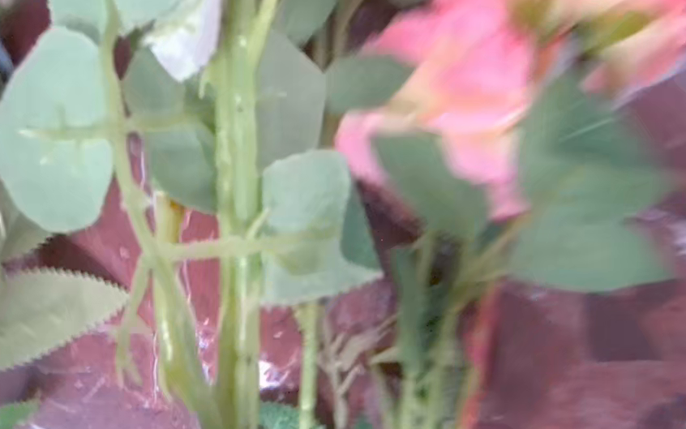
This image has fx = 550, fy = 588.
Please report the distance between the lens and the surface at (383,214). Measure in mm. 213
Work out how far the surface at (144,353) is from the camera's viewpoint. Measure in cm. 19.3
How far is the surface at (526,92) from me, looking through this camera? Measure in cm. 16.5
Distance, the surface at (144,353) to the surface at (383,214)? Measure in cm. 10.0
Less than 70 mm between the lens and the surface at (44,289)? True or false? False
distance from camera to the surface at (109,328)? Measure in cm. 19.2
